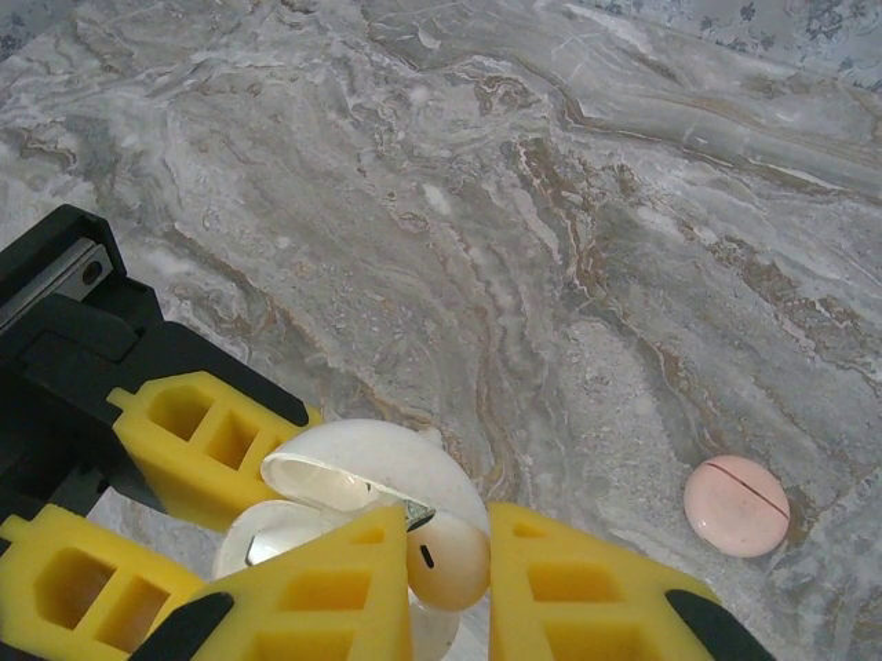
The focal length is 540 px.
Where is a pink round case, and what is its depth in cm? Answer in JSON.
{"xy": [737, 506], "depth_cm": 26.7}
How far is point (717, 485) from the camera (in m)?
0.272
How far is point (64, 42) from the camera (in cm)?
49.1
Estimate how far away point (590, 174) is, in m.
0.392
